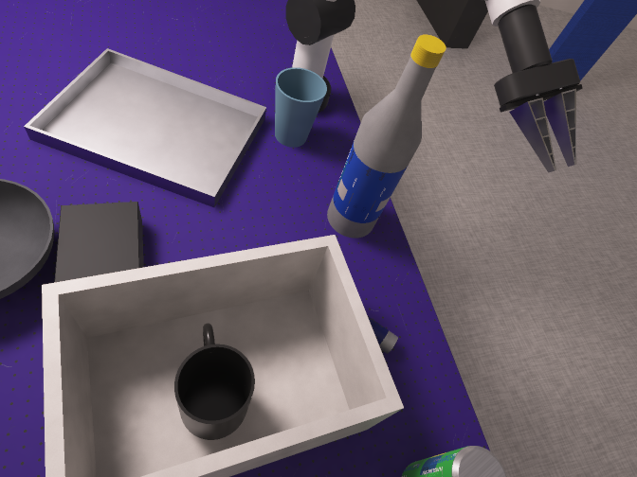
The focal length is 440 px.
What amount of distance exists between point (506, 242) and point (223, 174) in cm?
124.1

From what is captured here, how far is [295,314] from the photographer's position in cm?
57.1

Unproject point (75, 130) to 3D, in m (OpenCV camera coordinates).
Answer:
(-0.368, -0.164, 0.658)

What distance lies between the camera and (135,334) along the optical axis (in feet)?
1.69

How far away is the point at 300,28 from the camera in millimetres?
667

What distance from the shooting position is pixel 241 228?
0.63m

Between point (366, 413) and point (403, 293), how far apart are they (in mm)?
247

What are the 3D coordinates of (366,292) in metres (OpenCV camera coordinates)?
(0.067, 0.077, 0.614)

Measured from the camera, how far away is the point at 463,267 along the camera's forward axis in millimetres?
1485

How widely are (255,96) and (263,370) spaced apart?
49.4 centimetres

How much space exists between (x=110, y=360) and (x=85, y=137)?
351 mm

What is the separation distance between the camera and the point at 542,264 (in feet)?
5.14

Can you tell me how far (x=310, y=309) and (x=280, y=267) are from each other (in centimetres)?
10.1

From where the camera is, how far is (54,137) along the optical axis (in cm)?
61.5

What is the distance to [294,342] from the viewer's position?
550 mm

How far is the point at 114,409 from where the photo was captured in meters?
0.47

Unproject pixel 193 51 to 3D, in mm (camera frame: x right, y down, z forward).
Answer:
(-234, -351, 817)
